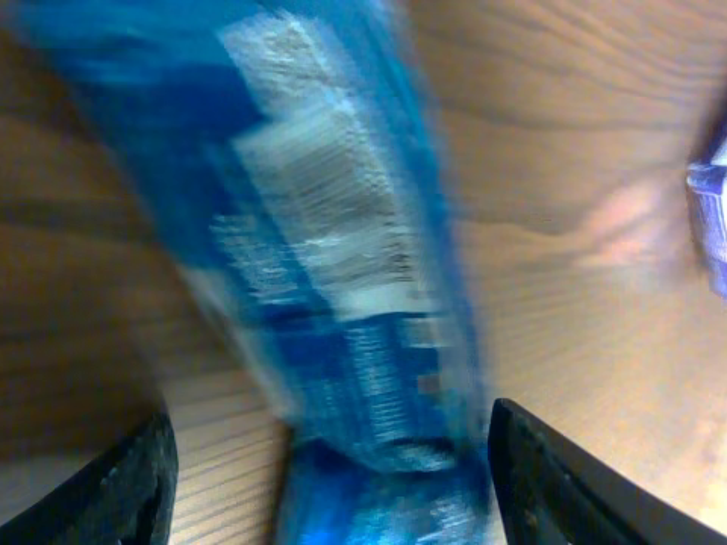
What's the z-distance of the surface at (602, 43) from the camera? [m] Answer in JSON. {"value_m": 0.187}
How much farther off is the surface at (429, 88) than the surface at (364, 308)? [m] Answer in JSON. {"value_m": 0.035}
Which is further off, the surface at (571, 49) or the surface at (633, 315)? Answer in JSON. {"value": "surface at (633, 315)"}
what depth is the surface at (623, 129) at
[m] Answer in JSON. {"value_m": 0.216}
